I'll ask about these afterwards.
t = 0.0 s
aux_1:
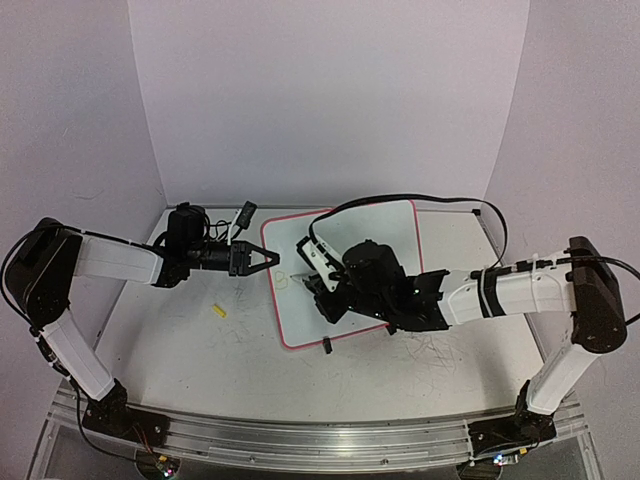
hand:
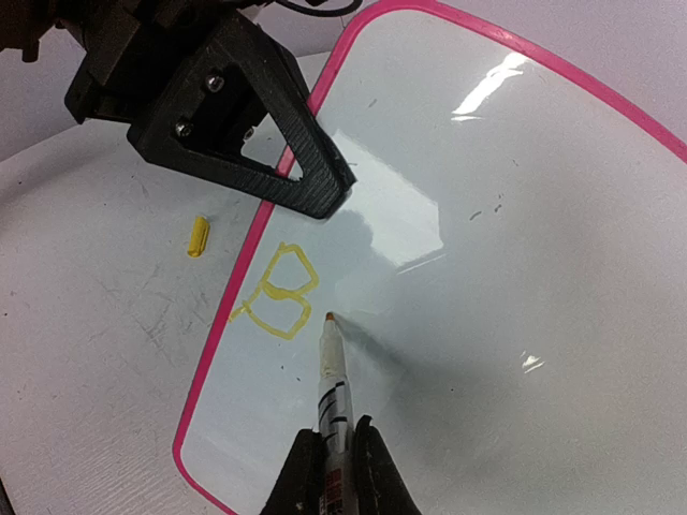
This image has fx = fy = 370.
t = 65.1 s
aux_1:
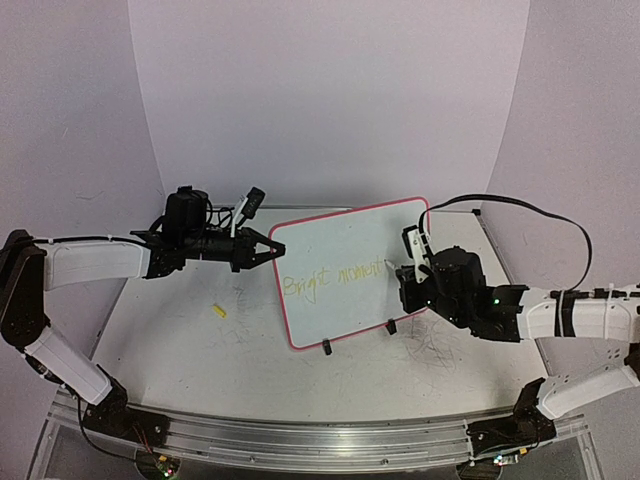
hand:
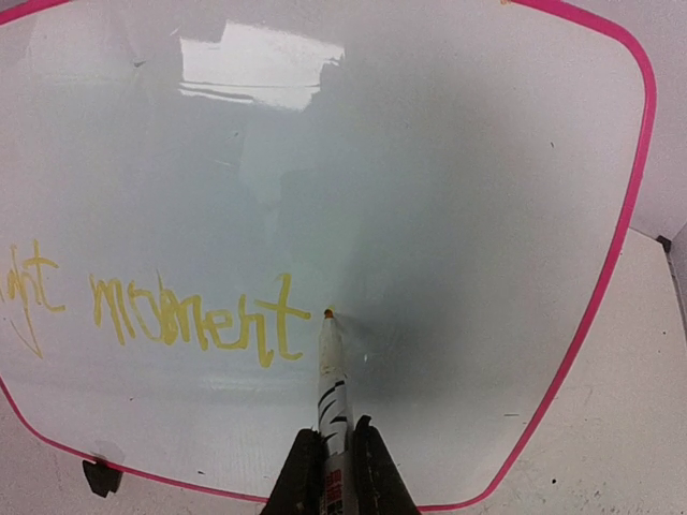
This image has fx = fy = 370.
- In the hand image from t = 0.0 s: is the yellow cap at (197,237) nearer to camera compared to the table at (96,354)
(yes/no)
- no
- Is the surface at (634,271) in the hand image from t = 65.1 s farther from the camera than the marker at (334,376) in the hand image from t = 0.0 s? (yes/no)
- yes
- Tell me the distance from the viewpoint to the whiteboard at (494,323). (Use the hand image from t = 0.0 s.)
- 12.0 centimeters
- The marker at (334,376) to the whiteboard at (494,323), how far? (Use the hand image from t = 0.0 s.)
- 5.9 centimeters
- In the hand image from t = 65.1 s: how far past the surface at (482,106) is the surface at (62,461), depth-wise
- 10.2 centimeters
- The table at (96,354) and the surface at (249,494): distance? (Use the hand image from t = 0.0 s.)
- 17.6 centimeters
